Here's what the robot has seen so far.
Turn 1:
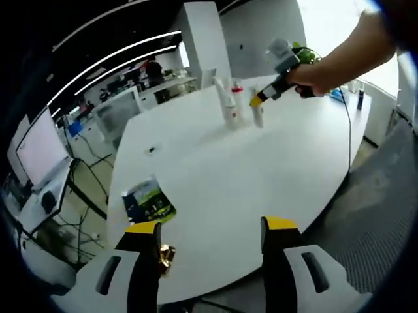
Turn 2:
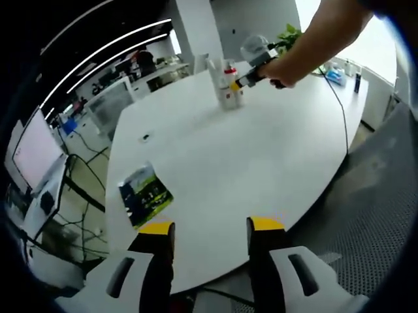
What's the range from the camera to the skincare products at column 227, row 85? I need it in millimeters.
approximately 392 mm
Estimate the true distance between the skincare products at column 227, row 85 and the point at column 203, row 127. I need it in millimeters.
approximately 154 mm
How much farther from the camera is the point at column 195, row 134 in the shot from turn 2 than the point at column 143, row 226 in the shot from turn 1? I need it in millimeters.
305 mm
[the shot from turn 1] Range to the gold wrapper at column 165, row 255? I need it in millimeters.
approximately 191 mm
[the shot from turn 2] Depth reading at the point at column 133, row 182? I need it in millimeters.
approximately 311 mm
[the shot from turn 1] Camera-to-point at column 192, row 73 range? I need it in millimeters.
approximately 2765 mm
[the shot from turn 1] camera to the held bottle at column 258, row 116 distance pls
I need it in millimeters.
approximately 355 mm
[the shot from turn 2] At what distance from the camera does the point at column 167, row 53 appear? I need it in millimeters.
approximately 4276 mm
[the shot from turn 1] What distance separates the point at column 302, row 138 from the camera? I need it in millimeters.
approximately 357 mm
